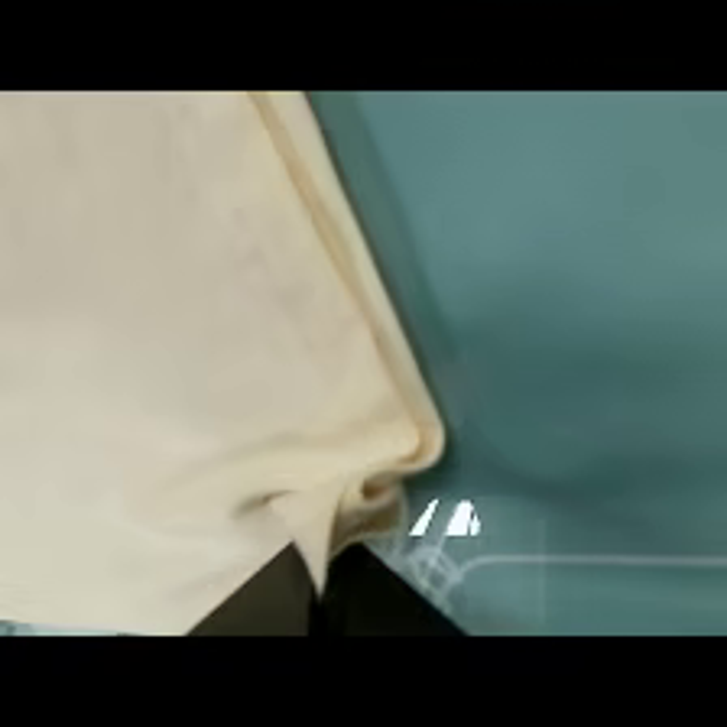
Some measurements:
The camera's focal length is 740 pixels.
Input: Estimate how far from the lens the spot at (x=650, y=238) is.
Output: 0.114 metres
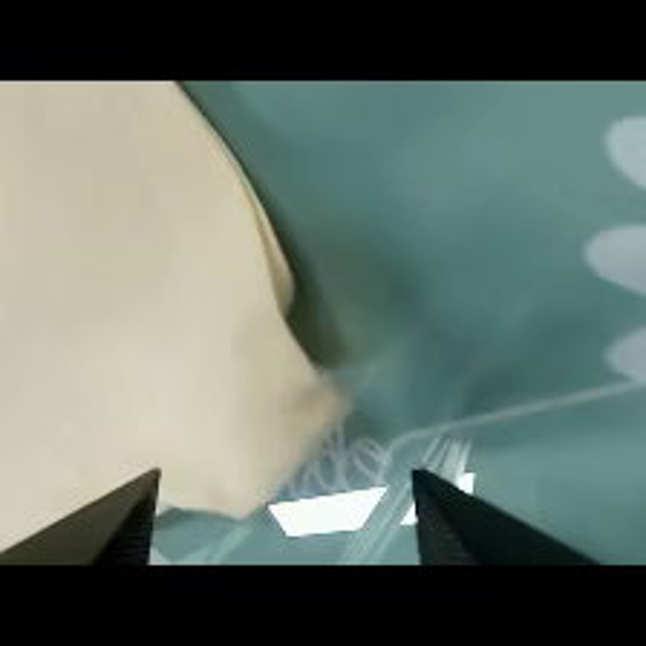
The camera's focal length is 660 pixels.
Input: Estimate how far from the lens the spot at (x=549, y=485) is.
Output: 0.174 metres
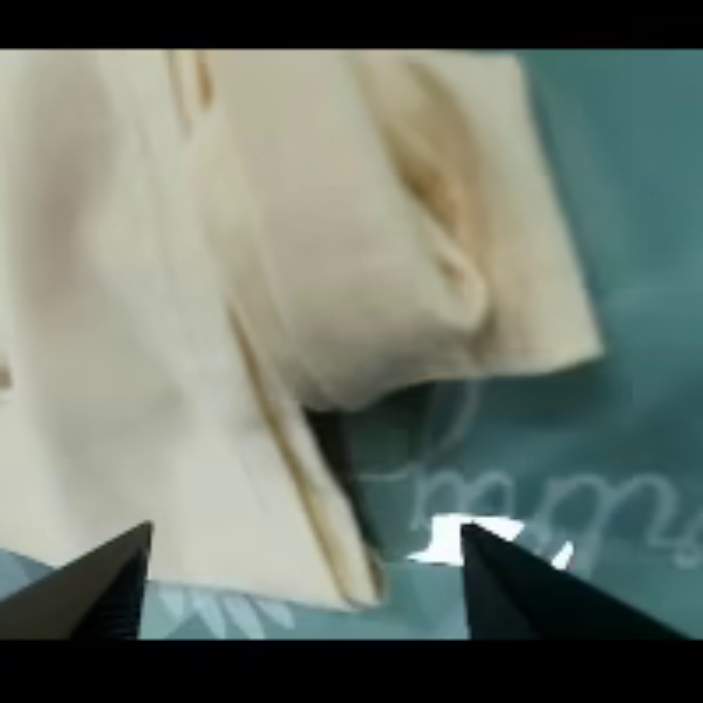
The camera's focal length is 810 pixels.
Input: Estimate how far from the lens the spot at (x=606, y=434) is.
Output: 0.152 metres
